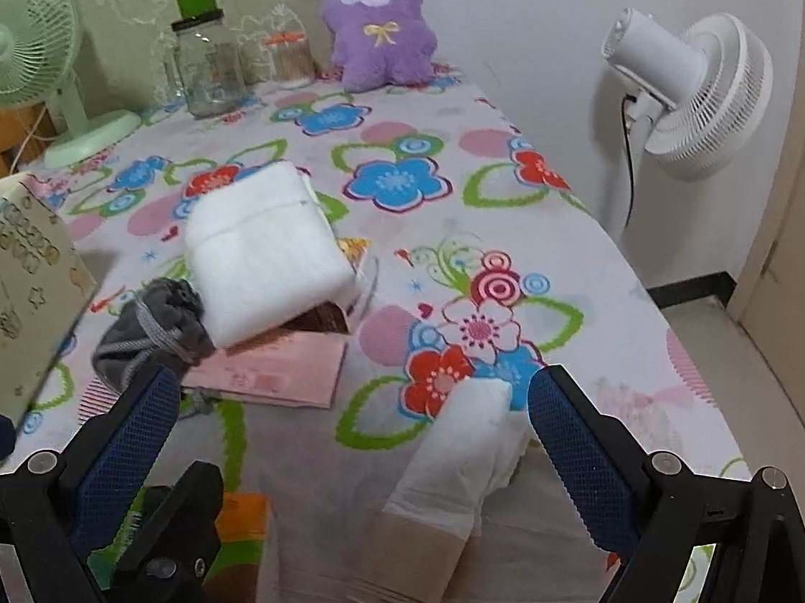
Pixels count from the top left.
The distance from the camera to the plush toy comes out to 50.6 centimetres.
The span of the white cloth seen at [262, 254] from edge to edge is 7.2 centimetres.
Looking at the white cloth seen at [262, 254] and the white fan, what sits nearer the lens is the white cloth.
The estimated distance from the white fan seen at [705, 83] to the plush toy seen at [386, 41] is 46.1 centimetres.
